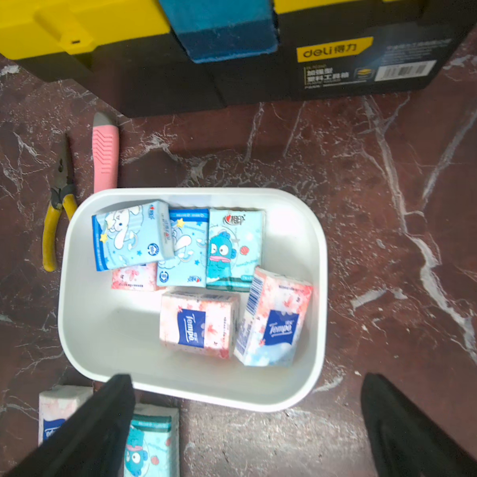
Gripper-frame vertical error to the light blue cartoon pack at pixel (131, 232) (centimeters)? Go 2.3 cm down.
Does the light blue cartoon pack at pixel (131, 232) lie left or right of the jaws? Left, I think.
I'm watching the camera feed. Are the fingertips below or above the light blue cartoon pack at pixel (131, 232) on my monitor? In the image, the fingertips are below the light blue cartoon pack at pixel (131, 232).
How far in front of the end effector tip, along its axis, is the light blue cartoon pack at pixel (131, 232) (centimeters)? Roughly 16.3 cm.
